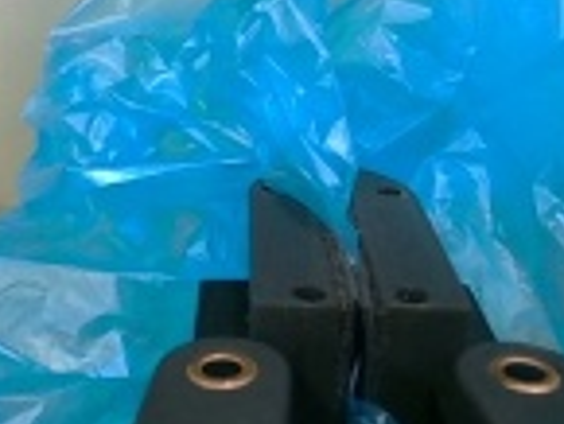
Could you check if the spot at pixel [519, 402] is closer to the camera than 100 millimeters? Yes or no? Yes
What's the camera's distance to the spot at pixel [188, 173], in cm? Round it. About 12 centimeters
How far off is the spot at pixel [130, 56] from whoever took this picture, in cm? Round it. About 14 centimeters
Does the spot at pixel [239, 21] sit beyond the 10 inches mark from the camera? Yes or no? No
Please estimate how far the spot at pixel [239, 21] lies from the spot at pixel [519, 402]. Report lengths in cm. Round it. About 9 centimeters
